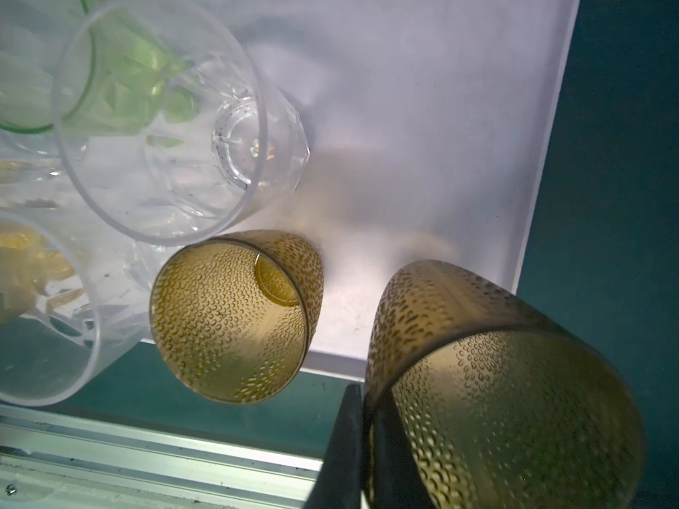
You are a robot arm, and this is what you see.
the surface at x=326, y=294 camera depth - 8.2 inches.
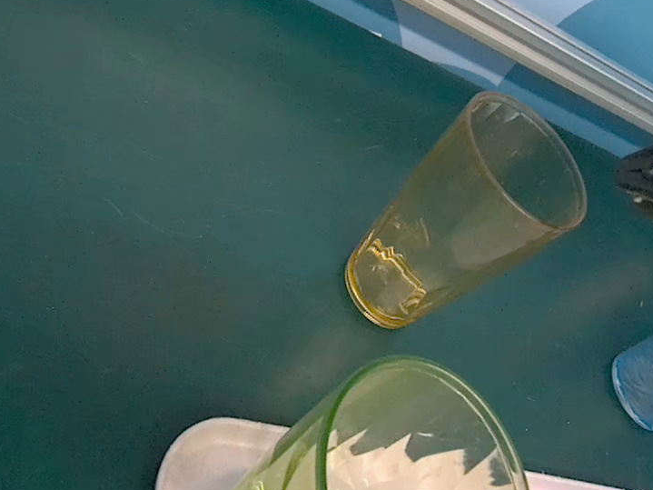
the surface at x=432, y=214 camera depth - 12.4 inches.
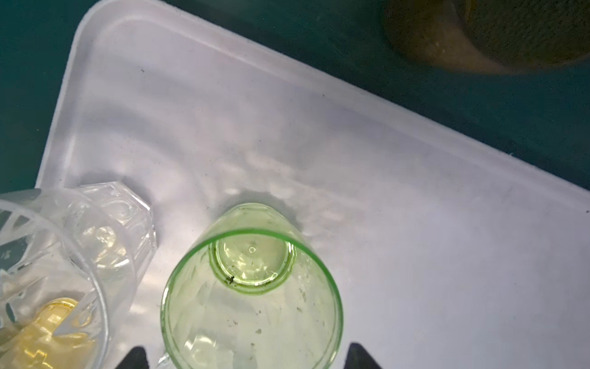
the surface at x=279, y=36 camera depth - 7.1 inches.
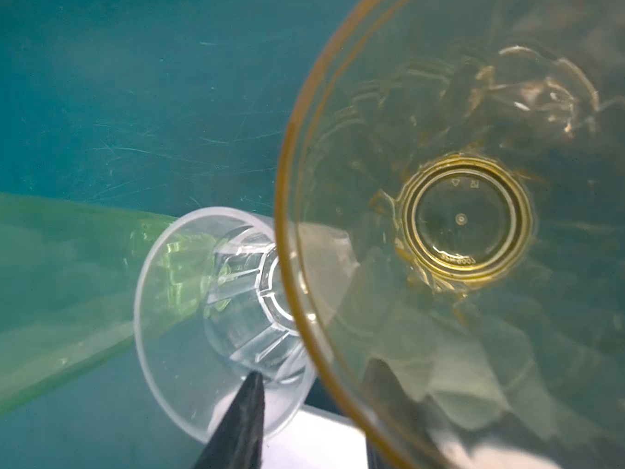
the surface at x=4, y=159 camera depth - 12.2 inches.
